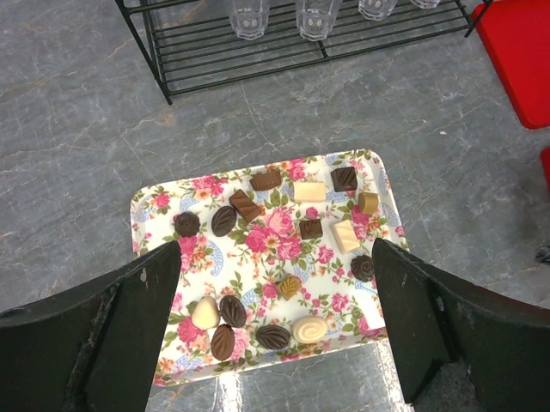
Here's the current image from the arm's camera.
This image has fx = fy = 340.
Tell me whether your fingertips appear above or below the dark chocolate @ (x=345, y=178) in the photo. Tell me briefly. The fingertips appear below the dark chocolate @ (x=345, y=178) in the photo.
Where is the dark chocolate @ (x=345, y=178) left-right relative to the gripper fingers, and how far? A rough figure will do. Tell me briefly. About 8 cm to the right, I think.
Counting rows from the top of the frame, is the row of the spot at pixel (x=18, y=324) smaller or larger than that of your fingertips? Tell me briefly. The row number is larger for the spot at pixel (x=18, y=324).
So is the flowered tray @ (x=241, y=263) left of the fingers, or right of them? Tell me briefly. Left.
